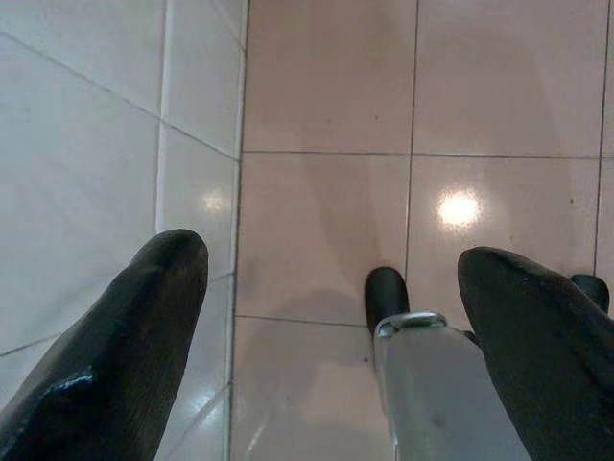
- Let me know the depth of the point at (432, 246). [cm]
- Somewhere near 63.7 cm.
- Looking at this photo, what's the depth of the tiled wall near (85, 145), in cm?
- About 31.3 cm.
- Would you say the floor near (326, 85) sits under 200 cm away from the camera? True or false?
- true
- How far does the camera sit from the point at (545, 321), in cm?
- The point at (545, 321) sits about 6.9 cm away.
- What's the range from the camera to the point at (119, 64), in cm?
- Its depth is about 34.8 cm.
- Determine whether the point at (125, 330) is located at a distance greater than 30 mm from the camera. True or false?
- true
